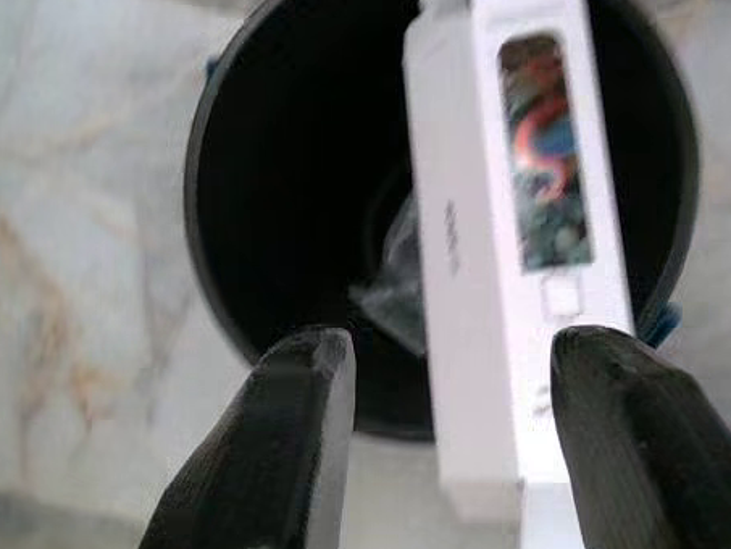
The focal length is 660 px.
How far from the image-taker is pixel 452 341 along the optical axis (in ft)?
1.13

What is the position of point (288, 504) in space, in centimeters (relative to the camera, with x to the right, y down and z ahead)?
(-0.7, 2.1, 5.8)

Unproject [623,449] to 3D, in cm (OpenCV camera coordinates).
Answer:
(2.7, 1.9, 6.7)

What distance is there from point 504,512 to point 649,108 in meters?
0.23

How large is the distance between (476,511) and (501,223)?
5.99 inches

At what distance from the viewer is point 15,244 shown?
31.93 inches

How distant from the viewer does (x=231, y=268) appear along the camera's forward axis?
0.41m

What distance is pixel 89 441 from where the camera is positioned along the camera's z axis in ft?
2.51

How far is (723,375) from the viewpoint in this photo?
22.57 inches

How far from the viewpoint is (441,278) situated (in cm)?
35.5

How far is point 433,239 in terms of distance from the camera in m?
0.36

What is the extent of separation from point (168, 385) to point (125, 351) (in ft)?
0.22

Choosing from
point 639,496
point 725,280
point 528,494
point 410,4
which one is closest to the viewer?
point 639,496

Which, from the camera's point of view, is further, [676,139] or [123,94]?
[123,94]

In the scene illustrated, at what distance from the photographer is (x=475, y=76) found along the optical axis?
0.35 metres

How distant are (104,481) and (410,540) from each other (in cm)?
36.5

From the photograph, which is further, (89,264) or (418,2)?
(89,264)

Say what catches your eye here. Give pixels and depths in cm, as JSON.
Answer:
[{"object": "box", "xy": [510, 207], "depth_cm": 32.8}]
